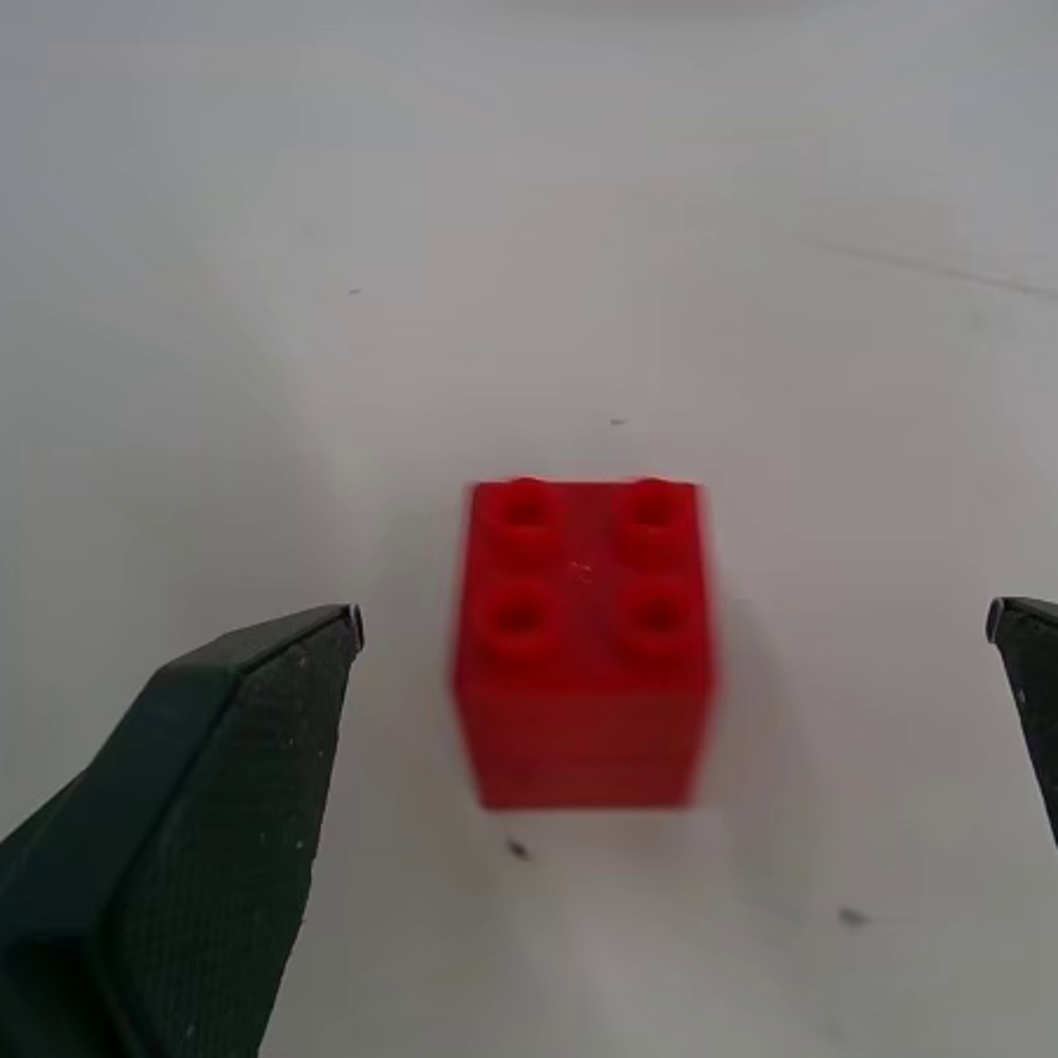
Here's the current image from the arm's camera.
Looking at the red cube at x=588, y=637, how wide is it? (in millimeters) 31 mm
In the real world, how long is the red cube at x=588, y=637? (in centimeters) 4.7 cm
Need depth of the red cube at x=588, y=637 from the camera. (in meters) 0.113 m
